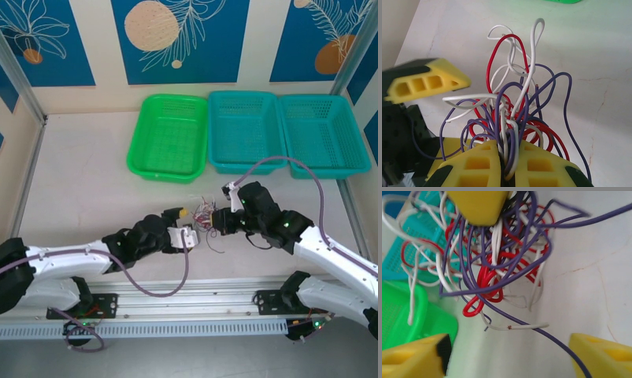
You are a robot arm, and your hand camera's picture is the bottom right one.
Question: Taking depth into account, what's the distance between point (576, 255) and the green basket located at (433, 323)?
A) 138 mm
B) 241 mm
C) 418 mm
D) 727 mm
Answer: B) 241 mm

Question: Give an estimate of the distance between point (426, 308) and the teal basket located at (397, 265).
A) 198 mm
B) 760 mm
C) 388 mm
Answer: C) 388 mm

Question: What's the camera's distance to the teal basket located at (397, 265)?
A) 507 mm
B) 777 mm
C) 1191 mm
D) 331 mm
Answer: A) 507 mm

Question: By what amount is point (387, 272) deeper than point (549, 369)?
A) 190 mm
B) 308 mm
Answer: B) 308 mm

Question: camera to the green basket located at (433, 323) distance pls
A) 839 mm
B) 557 mm
C) 369 mm
D) 245 mm
Answer: D) 245 mm

Question: What's the depth of point (582, 198) in this frame?
A) 392 mm
B) 245 mm
Answer: B) 245 mm

Question: Report the depth value at point (576, 255).
A) 106 mm
B) 213 mm
C) 150 mm
Answer: B) 213 mm

